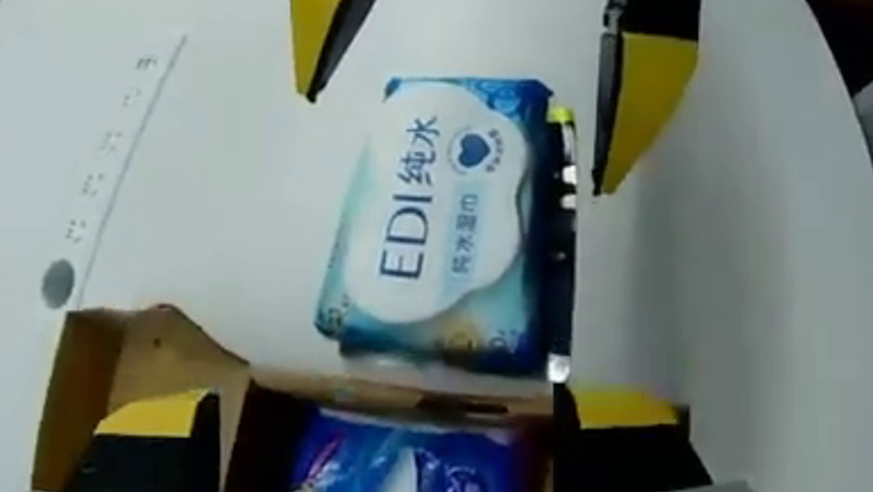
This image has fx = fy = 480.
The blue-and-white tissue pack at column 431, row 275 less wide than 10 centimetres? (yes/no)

Yes

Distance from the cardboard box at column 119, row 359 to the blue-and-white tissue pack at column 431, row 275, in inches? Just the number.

8.0

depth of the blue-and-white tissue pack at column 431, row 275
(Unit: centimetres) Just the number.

18.8

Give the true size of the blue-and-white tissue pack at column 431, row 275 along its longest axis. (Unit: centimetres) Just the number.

12.6

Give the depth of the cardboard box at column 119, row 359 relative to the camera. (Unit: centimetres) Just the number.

25.2

